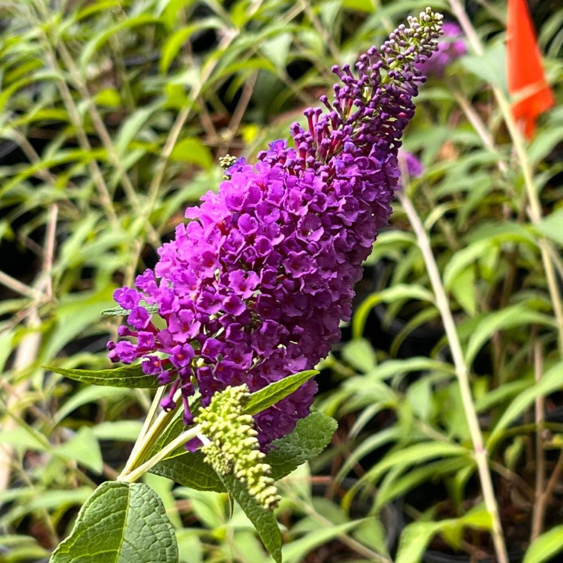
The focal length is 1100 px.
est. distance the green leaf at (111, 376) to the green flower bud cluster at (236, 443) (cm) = 6.2
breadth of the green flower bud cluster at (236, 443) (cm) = 1.7
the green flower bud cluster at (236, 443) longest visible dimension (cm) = 3.6
